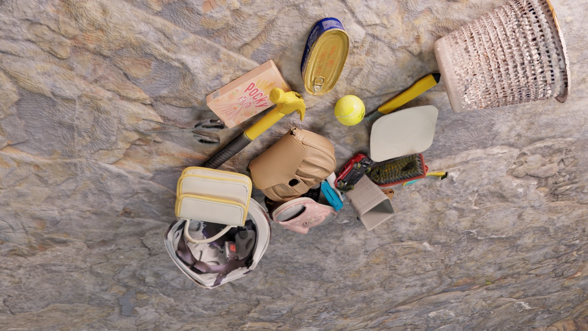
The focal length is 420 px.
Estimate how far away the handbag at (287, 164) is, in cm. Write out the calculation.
Edges: (262, 191), (327, 138)
Actual span parallel to the image plane ≈ 19.5 cm
Span in the image = √((327 - 262)² + (191 - 138)²) = 84 px
Distance = focal length · actual span / span in the image = 420 · 19.5 / 84 = 97.5 cm
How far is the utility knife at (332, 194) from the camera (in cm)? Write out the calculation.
Edges: (322, 182), (340, 209)
Actual span parallel to the image plane ≈ 9.1 cm
Span in the image = √((340 - 322)² + (209 - 182)²) = 32 px
Distance = focal length · actual span / span in the image = 420 · 9.1 / 32 = 119.4 cm
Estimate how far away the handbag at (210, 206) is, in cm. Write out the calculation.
Edges: (174, 205), (249, 205)
Actual span parallel to the image plane ≈ 16.8 cm
Span in the image = 249 - 174 = 75 px
Distance = focal length · actual span / span in the image = 420 · 16.8 / 75 = 94.1 cm
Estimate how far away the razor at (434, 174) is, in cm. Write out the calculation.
Edges: (403, 183), (447, 175)
Actual span parallel to the image plane ≈ 12.7 cm
Span in the image = √((447 - 403)² + (183 - 175)²) = 45 px
Distance = focal length · actual span / span in the image = 420 · 12.7 / 45 = 118.5 cm
